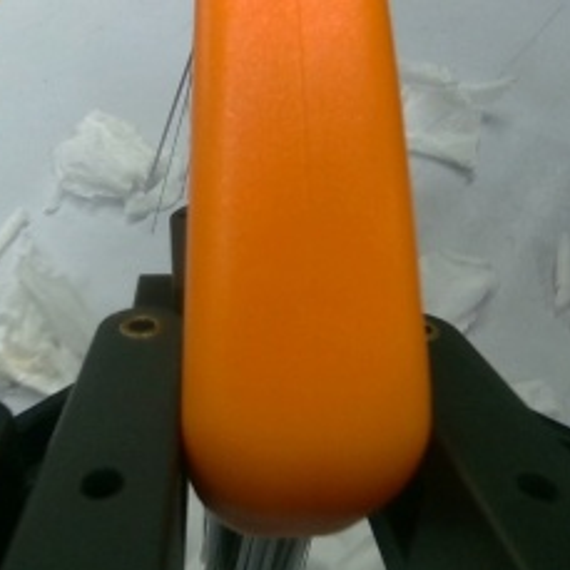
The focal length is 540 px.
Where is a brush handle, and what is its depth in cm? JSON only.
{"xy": [304, 369], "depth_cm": 6.3}
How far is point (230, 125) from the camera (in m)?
0.071
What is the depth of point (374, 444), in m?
0.061
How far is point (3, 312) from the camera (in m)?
0.211
